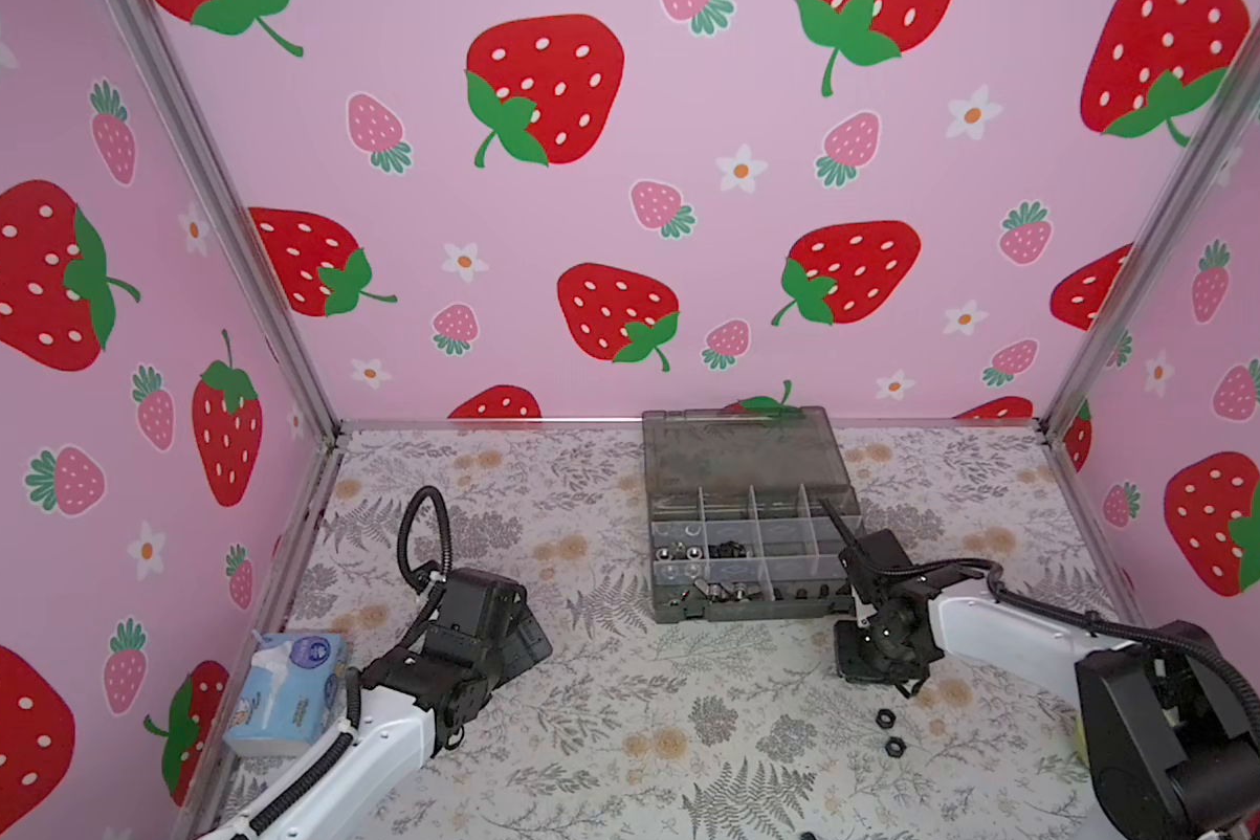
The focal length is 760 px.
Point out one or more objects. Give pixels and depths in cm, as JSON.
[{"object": "silver wing nuts in box", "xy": [717, 594], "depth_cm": 102.0}, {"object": "grey plastic compartment organizer box", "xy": [748, 508], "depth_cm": 112.3}, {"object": "blue white tissue pack", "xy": [283, 699], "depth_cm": 86.7}]
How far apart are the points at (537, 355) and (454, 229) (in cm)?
22.6
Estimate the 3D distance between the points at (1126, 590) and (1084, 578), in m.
0.095
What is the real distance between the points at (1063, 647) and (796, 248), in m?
0.674
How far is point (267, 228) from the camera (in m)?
1.002
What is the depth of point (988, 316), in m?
1.127
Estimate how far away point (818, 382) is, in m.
1.212
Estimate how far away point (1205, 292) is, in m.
0.944
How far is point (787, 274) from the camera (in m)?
1.067
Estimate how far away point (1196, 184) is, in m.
0.929
